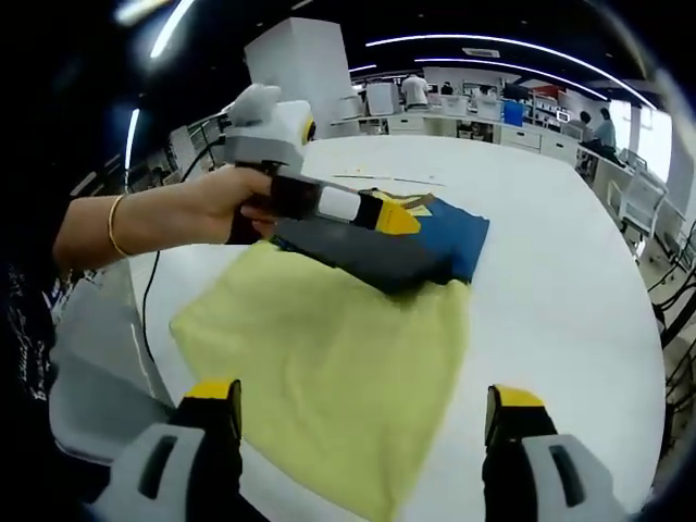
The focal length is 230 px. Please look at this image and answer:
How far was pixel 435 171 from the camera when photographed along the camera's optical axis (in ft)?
1.615

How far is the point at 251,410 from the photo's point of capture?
0.553 ft

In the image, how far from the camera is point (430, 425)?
140mm

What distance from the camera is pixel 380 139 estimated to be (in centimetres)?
84.8

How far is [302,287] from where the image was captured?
267mm

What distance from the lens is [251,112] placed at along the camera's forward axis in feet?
0.417

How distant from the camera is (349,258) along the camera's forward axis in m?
0.284

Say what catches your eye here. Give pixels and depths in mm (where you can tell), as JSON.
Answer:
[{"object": "garment", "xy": [326, 359], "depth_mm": 197}, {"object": "white table", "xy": [566, 282]}]

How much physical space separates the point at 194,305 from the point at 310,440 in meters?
0.270

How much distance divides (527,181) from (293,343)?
23.91 inches

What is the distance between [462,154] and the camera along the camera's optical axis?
22.88 inches

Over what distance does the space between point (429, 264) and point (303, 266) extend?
0.156 meters

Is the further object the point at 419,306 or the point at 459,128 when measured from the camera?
the point at 459,128

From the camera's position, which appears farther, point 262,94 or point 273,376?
point 273,376

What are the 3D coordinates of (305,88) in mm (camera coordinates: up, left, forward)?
(2397, 672, 2117)

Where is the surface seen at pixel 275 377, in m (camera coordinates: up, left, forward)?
(-0.094, 0.077, 0.191)

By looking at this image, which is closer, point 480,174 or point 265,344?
point 265,344

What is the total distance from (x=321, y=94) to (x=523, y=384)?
3.389 m
